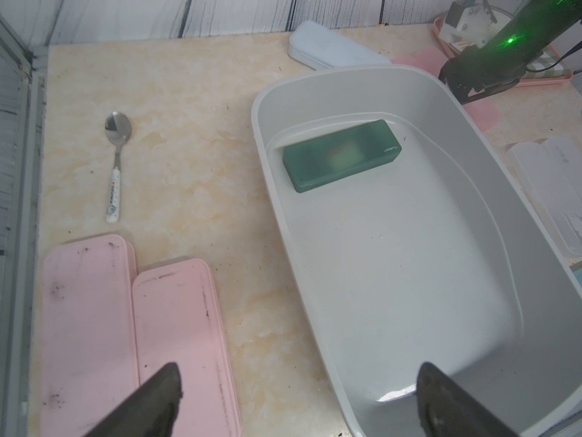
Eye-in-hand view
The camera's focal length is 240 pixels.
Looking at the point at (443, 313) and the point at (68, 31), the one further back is the point at (68, 31).
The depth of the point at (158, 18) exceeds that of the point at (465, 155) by 85 millimeters.
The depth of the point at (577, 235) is 412 millimeters.
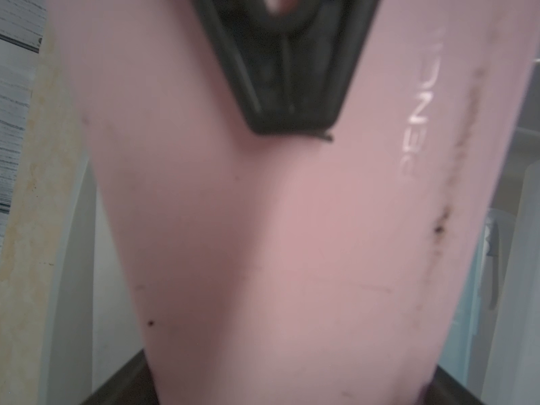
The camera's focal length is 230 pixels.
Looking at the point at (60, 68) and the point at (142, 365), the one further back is the point at (60, 68).
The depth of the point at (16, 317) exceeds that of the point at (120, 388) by 232 millimeters.
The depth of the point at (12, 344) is 292 millimeters.
